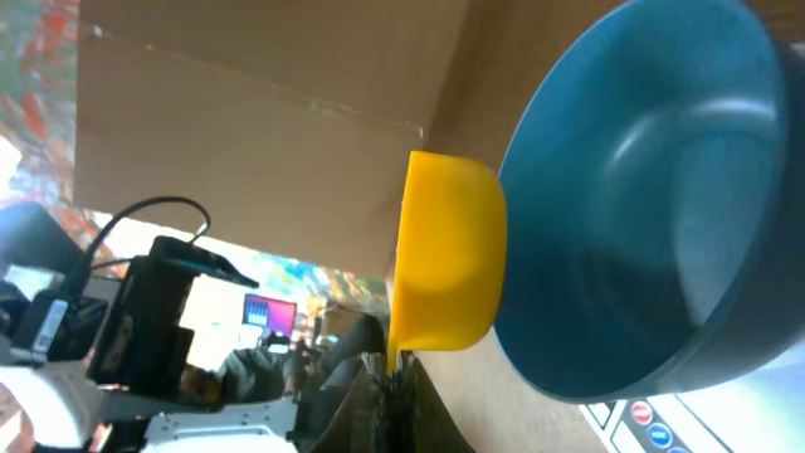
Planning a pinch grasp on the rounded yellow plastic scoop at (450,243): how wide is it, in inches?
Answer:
approx. 1.1 inches
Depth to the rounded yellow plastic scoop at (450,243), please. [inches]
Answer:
approx. 4.0 inches
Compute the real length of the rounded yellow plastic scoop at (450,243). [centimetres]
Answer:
approx. 5.3 centimetres
